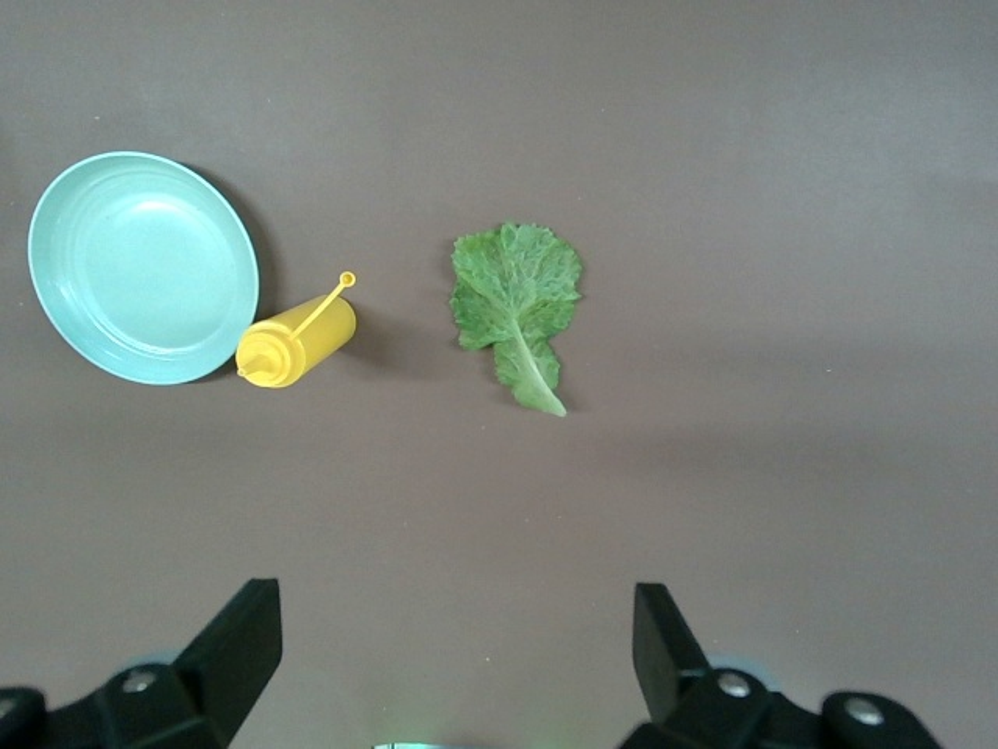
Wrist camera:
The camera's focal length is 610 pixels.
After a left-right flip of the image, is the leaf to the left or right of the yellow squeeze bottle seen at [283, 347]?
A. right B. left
B. left
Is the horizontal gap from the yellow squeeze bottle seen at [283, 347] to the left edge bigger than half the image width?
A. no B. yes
A. no
